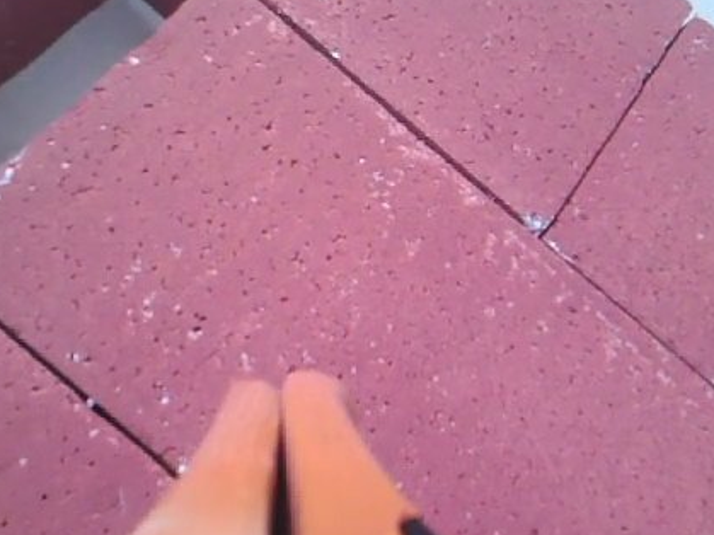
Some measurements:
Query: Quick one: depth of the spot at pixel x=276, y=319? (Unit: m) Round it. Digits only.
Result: 0.22
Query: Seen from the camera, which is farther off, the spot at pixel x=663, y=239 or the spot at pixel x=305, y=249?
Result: spot at pixel x=663, y=239
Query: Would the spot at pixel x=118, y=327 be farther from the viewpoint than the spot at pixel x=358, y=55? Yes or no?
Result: No
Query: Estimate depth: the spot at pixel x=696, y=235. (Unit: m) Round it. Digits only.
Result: 0.28
